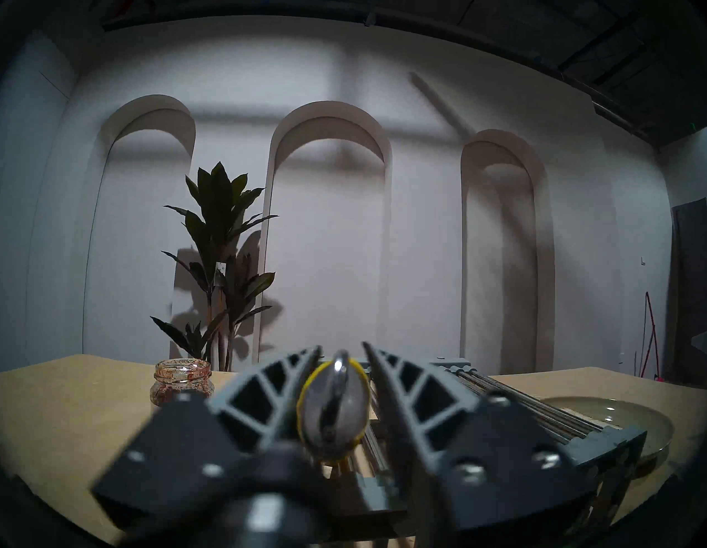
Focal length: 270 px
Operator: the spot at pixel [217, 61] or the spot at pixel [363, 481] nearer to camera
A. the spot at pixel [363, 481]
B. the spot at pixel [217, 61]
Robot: A
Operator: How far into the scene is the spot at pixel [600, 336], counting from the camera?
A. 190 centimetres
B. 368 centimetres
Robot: A
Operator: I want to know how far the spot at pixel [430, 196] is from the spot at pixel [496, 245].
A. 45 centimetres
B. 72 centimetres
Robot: B
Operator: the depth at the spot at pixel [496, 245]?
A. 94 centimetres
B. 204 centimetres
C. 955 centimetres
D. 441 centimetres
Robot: B
